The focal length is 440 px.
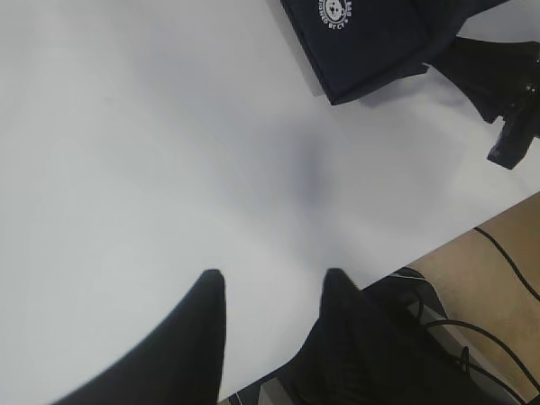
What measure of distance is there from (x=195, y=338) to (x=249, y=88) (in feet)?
1.212

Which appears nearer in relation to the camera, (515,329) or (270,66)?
(270,66)

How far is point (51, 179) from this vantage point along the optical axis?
39.9 cm

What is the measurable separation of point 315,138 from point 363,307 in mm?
347

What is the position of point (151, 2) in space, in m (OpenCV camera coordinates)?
(-0.114, -0.191, 0.418)

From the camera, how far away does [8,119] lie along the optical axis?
0.396 meters

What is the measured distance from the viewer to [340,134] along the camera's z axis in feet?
1.434

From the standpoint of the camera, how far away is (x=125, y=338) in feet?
1.321

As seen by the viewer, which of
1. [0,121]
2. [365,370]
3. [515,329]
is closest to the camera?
[365,370]

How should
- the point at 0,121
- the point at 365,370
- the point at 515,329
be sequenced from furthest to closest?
the point at 515,329
the point at 0,121
the point at 365,370

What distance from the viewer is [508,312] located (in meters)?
1.168

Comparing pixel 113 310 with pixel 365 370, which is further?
pixel 113 310

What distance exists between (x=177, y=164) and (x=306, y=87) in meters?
0.147

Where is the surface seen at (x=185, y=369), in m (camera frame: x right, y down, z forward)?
(-0.014, 0.027, 0.074)

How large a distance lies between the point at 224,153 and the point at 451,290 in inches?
36.85

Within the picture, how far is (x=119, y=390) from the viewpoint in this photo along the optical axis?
0.067m

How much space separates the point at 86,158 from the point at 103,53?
0.326 feet

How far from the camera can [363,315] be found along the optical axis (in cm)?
9.4

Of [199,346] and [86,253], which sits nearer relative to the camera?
[199,346]

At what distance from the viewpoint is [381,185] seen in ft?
1.446

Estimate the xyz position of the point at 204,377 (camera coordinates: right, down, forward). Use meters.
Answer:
(-0.013, 0.033, 0.087)

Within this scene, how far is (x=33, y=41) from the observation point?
40.2cm

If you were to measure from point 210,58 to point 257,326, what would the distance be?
259 millimetres
